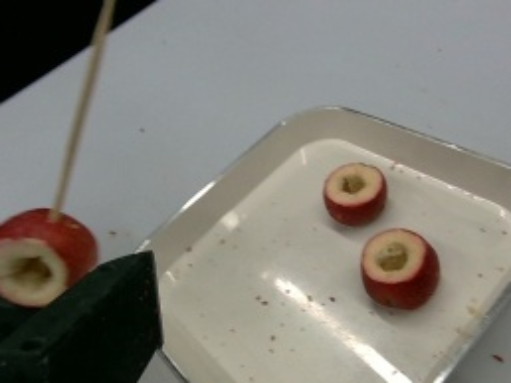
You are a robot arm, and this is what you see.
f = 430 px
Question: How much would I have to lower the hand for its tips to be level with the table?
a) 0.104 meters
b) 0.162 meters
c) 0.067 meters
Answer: c) 0.067 meters

